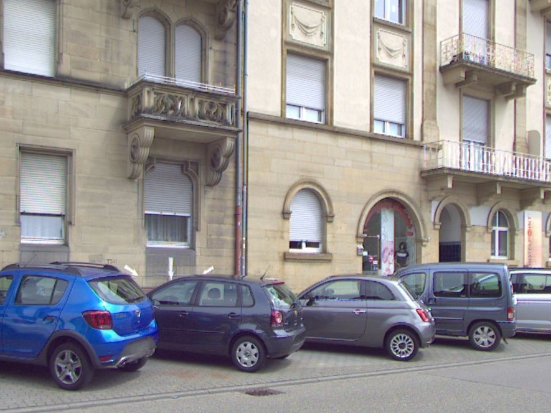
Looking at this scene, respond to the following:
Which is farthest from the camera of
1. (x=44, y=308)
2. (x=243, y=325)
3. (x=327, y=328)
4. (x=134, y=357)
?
(x=327, y=328)

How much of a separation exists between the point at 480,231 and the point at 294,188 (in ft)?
27.7

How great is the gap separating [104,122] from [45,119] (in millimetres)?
1444

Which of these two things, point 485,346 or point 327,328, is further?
point 485,346

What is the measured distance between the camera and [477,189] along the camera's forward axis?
75.0 feet

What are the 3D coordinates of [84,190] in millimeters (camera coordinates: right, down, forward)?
(-4527, -384, 14186)

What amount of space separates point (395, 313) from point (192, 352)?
3.83m

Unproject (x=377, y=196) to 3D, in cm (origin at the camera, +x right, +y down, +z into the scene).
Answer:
(326, -26, 2049)

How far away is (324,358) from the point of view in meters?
10.8

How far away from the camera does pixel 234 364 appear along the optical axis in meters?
9.86

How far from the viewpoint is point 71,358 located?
779cm

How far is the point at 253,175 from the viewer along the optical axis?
17226 millimetres

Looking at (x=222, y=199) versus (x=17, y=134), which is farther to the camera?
(x=222, y=199)

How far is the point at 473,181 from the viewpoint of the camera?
903 inches

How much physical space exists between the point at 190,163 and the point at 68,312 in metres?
8.67

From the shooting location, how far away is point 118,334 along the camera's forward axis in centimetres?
799

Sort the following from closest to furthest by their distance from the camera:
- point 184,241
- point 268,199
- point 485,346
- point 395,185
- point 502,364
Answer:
point 502,364
point 485,346
point 184,241
point 268,199
point 395,185

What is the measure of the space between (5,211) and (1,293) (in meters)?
5.38

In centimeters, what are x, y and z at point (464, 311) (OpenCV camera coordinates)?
(393, 215, 1329)

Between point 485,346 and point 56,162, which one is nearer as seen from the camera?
point 485,346

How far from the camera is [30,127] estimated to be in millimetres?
13580

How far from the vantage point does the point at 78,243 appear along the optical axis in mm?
14057

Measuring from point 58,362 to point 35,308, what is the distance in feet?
2.56
